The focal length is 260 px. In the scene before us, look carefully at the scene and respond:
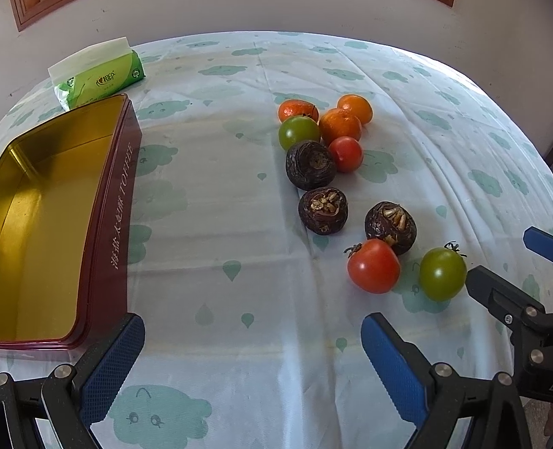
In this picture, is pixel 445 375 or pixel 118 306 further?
pixel 118 306

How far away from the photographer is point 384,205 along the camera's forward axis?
17.6 centimetres

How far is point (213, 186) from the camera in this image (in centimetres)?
20.2

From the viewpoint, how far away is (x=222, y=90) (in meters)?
0.30

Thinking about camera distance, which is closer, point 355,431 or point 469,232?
point 355,431

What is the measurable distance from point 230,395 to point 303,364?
1.78 inches

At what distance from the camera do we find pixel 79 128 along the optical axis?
214 millimetres

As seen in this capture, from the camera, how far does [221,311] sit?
0.15m

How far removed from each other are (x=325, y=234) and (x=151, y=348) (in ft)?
0.45

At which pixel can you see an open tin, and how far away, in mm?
[35,223], 170 mm

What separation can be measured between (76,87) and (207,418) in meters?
0.42

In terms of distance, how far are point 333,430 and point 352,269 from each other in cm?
9.7

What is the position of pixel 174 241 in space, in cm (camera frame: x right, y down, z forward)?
(-7.1, 1.2, 17.2)

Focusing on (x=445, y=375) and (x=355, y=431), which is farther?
(x=355, y=431)

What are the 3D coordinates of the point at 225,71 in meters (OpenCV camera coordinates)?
(-0.072, -0.233, 0.339)

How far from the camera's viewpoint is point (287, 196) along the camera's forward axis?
201 mm

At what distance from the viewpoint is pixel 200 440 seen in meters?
0.10

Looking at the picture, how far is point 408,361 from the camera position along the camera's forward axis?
0.07m
